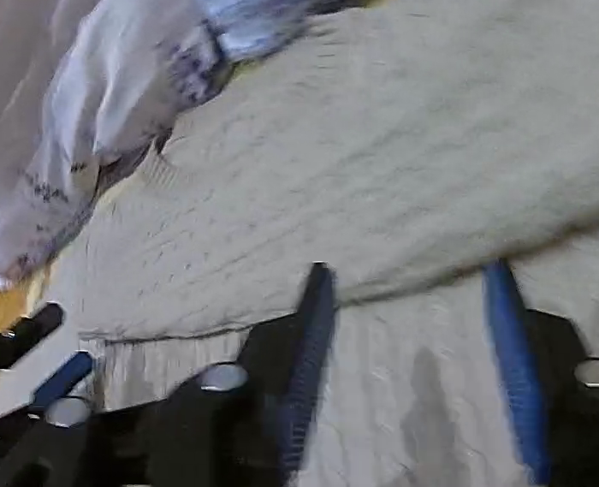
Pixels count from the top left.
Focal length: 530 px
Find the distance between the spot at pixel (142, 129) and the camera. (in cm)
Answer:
39.9cm
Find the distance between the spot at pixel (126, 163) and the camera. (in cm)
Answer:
44.0cm
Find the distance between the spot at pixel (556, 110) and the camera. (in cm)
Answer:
15.1cm
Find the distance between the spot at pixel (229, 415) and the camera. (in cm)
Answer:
8.1cm
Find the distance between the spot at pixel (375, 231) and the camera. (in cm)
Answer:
20.7cm
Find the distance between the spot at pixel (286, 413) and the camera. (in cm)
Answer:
8.2cm
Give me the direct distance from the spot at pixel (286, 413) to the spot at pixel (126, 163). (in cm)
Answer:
39.9cm
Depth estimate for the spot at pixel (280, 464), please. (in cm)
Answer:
7.6cm
